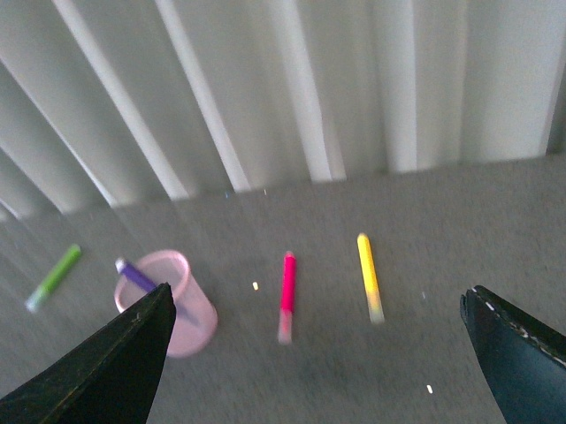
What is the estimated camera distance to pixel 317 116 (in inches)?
21.51

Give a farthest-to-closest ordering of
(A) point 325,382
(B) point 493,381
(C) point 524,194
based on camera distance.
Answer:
(C) point 524,194
(A) point 325,382
(B) point 493,381

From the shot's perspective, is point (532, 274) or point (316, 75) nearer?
point (532, 274)

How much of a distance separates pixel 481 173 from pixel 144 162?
0.609 meters

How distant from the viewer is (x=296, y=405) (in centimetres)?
35.7

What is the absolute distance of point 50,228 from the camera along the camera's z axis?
29.61 inches

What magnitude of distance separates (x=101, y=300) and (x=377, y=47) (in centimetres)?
55.5

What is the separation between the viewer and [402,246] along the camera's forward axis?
47.5 cm

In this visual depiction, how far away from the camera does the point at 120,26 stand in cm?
51.7

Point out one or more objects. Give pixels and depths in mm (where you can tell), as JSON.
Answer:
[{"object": "pink pen", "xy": [288, 291], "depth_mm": 454}, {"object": "purple pen", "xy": [135, 276], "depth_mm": 395}, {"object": "cup", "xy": [180, 309]}]

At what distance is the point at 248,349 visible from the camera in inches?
16.39

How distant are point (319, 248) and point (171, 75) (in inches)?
15.11

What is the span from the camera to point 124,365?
7.5cm

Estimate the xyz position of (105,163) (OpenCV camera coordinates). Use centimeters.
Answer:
(-35.1, -10.4, 69.1)

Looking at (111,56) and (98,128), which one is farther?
(98,128)

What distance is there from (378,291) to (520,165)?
33.0cm

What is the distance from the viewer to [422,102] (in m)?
0.515

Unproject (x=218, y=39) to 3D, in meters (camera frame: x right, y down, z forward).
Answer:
(-0.093, -0.256, 0.506)
